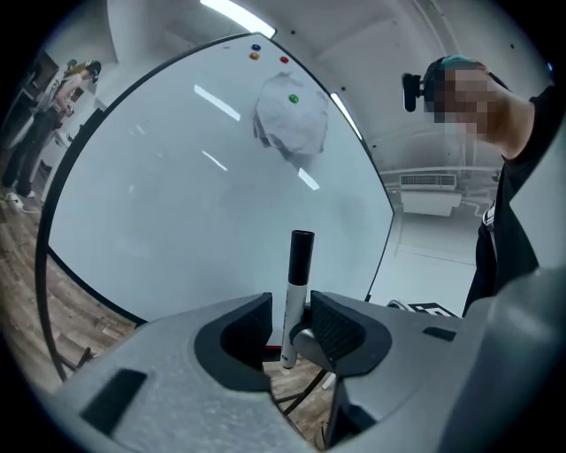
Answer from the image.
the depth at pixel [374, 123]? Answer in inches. About 58.1 inches.
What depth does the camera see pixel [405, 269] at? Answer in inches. The camera is 66.6 inches from pixel [405, 269].
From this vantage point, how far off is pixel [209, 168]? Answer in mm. About 229 millimeters from the camera.
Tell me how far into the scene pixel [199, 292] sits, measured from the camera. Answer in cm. Its depth is about 23.4 centimeters.
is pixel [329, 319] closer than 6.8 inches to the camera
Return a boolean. true
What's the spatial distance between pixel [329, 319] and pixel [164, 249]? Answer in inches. Roughly 11.2 inches in a straight line.
